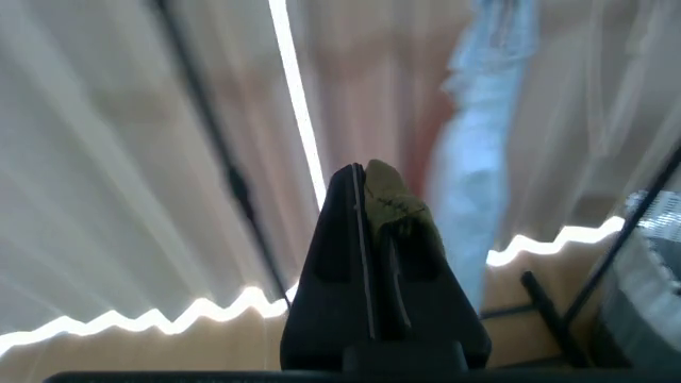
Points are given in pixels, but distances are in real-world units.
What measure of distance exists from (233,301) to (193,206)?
48.4 cm

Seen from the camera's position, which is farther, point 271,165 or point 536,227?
point 536,227

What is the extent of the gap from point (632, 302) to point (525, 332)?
327 mm

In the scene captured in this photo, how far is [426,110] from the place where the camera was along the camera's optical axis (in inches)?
27.75

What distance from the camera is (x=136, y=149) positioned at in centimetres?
68.1

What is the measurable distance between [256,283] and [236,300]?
13.8 centimetres

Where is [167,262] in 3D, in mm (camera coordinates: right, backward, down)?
(-475, -946, 200)

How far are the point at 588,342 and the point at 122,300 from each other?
139.3 cm

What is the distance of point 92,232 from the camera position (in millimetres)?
819

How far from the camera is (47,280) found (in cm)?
92.4

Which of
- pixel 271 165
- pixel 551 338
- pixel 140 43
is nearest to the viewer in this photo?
pixel 140 43

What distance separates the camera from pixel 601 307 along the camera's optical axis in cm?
89.7

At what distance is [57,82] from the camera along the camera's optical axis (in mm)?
567

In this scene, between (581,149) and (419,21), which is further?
(581,149)

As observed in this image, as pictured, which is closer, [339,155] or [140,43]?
[140,43]

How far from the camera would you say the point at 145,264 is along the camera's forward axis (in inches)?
37.09

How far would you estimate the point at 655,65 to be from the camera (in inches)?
26.39

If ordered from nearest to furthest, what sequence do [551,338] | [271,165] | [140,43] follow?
[140,43], [271,165], [551,338]

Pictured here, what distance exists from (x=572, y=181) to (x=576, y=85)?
30.2 cm

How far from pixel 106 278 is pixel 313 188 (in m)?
0.666

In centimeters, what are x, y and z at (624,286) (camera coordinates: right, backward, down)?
(65.9, -78.2, 22.4)

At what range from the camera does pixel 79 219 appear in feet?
2.570

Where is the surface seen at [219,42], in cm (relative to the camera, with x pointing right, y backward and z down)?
(-19.5, -55.8, -24.3)
